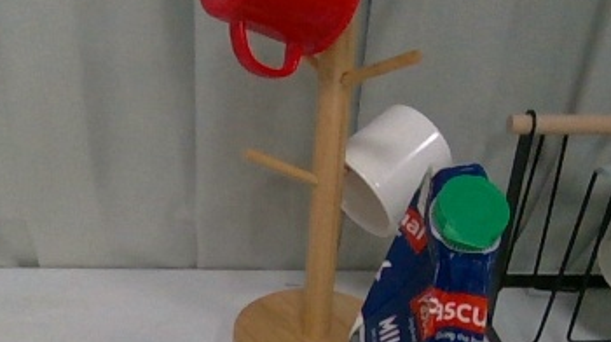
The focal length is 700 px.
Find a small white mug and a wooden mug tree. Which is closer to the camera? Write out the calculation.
Small white mug: at (391, 152), depth ≈ 45.9 cm
Wooden mug tree: at (290, 332), depth ≈ 53.0 cm
Compare the depths: 45.9 < 53.0
Closer to the camera: small white mug
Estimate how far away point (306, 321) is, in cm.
52.2
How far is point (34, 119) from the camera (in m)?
0.527
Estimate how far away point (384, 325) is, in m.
0.350
